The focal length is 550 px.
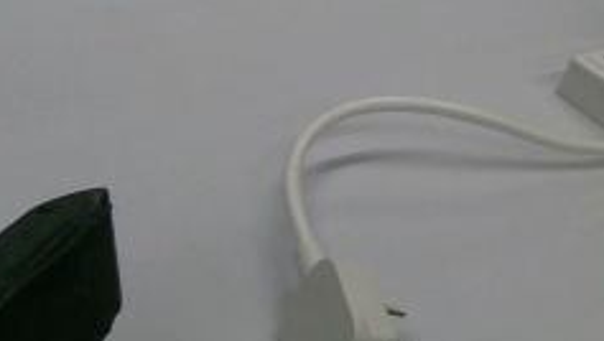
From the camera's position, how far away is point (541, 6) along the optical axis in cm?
43.4

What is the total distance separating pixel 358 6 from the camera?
40.0cm

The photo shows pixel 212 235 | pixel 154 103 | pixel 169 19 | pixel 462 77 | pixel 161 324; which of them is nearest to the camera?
pixel 161 324

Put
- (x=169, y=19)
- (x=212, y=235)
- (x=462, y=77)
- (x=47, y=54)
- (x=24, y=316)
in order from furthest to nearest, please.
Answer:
(x=169, y=19)
(x=462, y=77)
(x=47, y=54)
(x=212, y=235)
(x=24, y=316)

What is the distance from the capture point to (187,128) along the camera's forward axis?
0.27 m

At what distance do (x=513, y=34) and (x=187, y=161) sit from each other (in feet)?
0.86

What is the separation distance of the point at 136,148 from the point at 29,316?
0.20 metres

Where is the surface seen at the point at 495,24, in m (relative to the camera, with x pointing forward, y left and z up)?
(0.401, -0.141, 0.107)

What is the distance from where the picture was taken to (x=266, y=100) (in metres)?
0.30

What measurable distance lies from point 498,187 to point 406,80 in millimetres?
96

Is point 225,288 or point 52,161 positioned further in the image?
point 52,161

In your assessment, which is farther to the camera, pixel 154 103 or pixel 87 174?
pixel 154 103

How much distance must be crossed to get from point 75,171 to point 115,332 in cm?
8.6

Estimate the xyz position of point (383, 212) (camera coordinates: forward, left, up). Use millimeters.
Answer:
(241, -36, -18)

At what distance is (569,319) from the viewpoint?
0.678 ft

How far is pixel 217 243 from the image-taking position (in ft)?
0.72

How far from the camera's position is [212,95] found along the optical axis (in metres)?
0.30

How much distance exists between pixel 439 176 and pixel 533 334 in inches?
3.43

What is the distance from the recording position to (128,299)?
7.68 inches

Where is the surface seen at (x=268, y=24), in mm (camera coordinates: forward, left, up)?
(366, 22, 97)

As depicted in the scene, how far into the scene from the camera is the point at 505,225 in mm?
242

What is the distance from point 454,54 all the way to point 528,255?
17.0 centimetres
